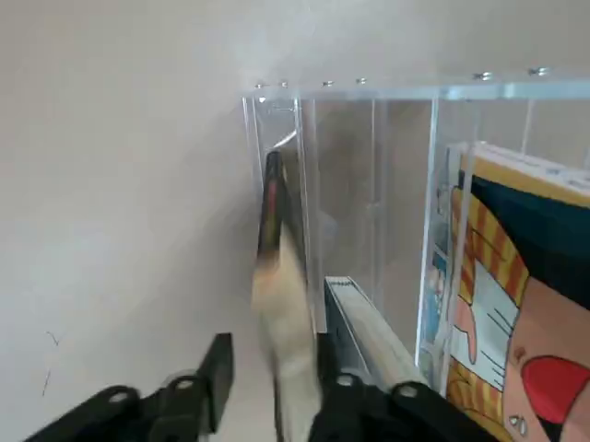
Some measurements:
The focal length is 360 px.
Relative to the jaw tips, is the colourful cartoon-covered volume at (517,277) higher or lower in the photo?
Higher.
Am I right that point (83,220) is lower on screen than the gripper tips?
No.
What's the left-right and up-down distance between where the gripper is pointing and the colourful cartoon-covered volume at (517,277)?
Right: 80 millimetres and up: 41 millimetres.
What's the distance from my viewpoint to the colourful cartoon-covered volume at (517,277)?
114 millimetres.
